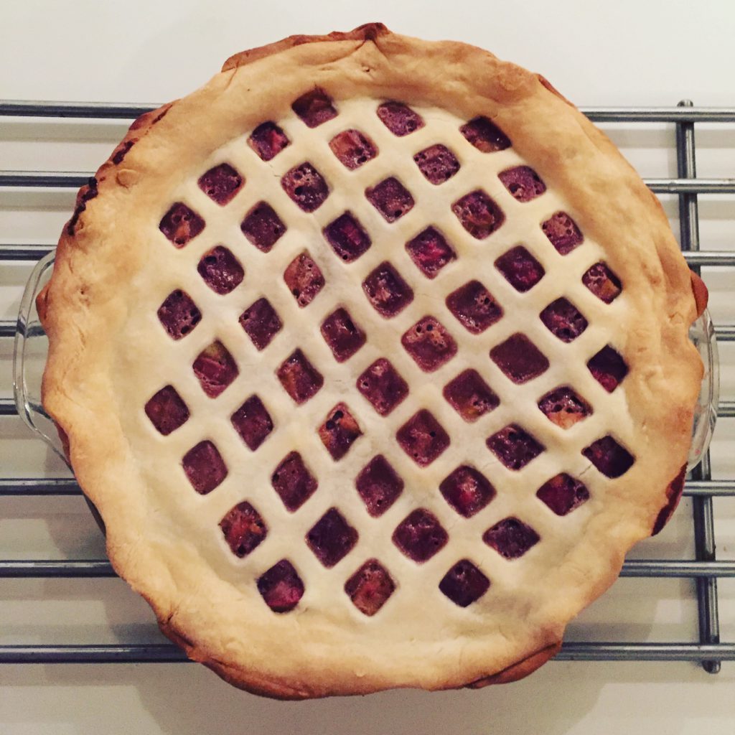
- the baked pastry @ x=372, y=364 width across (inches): 9.6
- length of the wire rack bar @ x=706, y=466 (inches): 9.5
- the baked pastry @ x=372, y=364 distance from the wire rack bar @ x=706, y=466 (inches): 6.1
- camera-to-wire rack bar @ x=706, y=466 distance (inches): 19.0
